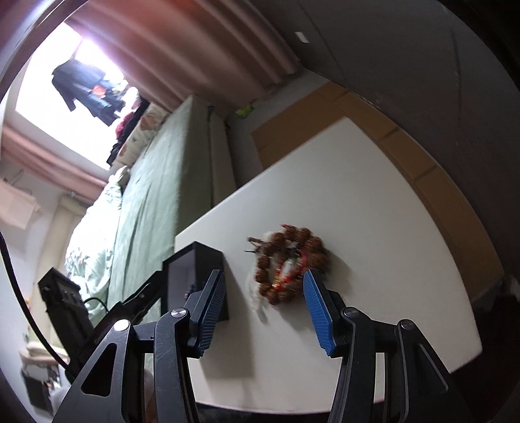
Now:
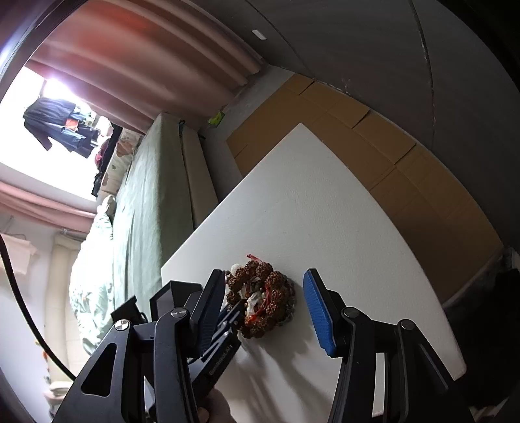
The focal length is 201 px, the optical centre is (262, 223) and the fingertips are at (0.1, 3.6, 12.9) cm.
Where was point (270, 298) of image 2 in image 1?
[307, 262]
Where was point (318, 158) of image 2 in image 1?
[362, 150]
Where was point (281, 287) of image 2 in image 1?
[319, 253]
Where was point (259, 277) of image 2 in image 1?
[296, 242]
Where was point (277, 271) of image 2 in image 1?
[316, 237]
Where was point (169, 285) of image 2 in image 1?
[192, 246]
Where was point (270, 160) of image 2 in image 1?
[310, 148]
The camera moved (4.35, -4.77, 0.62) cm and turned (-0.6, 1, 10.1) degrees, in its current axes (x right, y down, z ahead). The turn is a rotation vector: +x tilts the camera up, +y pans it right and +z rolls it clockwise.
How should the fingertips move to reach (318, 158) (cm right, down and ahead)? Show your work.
Same point in image 1: (362, 150)
Lens distortion: too large to triangulate
Estimated depth: about 22.9 cm
Right of the camera: about 6.9 cm
Down from the camera: about -7.9 cm
From the fingertips = (right, down, depth) - fingertips = (6.9, -7.9, 22.9) - (0.1, 3.6, 12.9) = (6.8, -11.5, 10.0) cm
Between the fingers? no
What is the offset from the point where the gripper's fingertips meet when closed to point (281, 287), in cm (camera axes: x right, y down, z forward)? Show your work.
Same point in image 1: (319, 253)
Lens distortion: small
With the camera's turn undone = (319, 253) rotated by (0.6, -1, -10.1) degrees = (319, 241)
Parallax in y = 241 - 287 = -46 px
Pixels from centre = 241 - 223 = 18 px
Depth = (focal length * move down - pixels from centre * move ahead) / parallax = (201 * (-4.77) - 18 * 0.62) / (-46) = (-958.77 - 11.16) / (-46) = -969.93 / (-46) = 21.1 cm
Right of the camera: about 2.1 cm
Down from the camera: about 7.0 cm
From the fingertips = (right, down, depth) - fingertips = (2.1, 7.0, 21.1) - (0.1, 3.6, 12.9) = (2.0, 3.4, 8.2) cm
Between the fingers? no
